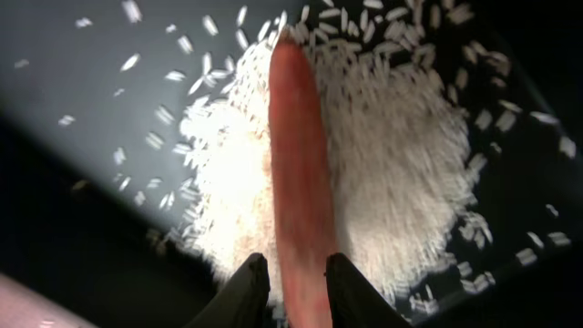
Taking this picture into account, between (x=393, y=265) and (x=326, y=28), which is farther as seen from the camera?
(x=393, y=265)

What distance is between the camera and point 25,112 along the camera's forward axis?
0.119 meters

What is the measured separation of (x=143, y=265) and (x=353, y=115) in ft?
0.389

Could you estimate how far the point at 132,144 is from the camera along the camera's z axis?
0.122 m

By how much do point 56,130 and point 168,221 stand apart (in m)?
0.060

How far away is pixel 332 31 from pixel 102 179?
0.115 m

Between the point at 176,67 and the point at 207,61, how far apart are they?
12 millimetres

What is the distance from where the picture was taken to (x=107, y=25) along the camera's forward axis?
0.103m

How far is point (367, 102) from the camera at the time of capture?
0.357 feet

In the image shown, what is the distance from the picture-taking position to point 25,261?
0.358ft

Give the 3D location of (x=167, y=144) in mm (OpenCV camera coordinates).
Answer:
(-52, -8, 121)

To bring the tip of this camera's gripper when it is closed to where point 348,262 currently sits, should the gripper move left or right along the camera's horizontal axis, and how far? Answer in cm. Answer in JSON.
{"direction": "right", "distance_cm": 1.7}

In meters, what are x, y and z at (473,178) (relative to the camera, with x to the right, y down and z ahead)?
(0.074, 0.005, 0.121)

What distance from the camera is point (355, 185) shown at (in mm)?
121

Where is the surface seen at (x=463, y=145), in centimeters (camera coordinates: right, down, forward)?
(6.6, -0.8, 11.5)

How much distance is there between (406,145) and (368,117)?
0.063ft

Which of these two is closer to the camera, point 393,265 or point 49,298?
point 49,298

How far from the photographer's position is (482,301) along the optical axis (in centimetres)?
15.1

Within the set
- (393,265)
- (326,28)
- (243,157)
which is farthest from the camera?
(393,265)

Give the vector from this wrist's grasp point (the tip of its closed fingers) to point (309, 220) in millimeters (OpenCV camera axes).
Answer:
(6, -14, 9)

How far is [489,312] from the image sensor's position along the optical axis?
0.150m

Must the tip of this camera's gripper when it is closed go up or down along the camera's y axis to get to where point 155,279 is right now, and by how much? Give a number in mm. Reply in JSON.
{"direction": "down", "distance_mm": 21}

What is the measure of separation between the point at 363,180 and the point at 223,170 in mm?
58

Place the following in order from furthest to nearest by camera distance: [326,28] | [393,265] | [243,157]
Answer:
1. [393,265]
2. [243,157]
3. [326,28]

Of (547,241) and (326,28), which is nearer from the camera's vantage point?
(326,28)

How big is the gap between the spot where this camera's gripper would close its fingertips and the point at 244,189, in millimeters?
44

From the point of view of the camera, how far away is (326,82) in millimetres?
106
